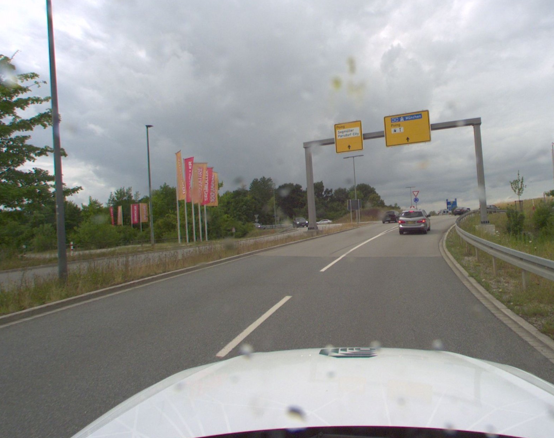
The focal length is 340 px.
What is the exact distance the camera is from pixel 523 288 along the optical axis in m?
5.64

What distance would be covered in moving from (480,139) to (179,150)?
76.7 ft

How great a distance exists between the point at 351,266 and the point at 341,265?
0.45m

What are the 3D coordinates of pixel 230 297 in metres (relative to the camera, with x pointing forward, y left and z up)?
(6.99, 0.83, -1.50)

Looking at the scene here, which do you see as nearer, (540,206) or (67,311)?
(67,311)

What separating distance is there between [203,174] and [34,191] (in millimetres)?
18189

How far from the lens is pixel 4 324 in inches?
235

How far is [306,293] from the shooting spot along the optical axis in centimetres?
700

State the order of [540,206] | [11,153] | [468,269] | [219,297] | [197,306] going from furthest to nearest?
[540,206] > [11,153] > [468,269] > [219,297] > [197,306]

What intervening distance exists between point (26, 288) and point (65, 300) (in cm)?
95

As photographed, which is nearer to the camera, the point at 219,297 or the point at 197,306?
the point at 197,306

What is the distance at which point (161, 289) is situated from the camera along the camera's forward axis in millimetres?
8219

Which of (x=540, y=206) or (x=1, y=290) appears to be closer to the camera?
(x=1, y=290)

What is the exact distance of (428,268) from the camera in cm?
903

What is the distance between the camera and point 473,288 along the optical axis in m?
6.52

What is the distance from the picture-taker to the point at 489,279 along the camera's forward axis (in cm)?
704

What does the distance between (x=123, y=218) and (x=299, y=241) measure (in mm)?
72565

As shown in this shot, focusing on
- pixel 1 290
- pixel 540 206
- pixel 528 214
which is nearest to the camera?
pixel 1 290

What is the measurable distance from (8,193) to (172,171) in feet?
47.8

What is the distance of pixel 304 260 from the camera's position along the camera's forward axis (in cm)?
1192

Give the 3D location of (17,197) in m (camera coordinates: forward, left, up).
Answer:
(18.16, 11.39, 0.99)

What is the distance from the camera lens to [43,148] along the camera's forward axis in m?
20.9

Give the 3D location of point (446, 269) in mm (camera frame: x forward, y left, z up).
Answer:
(8672, -4651, -1378)
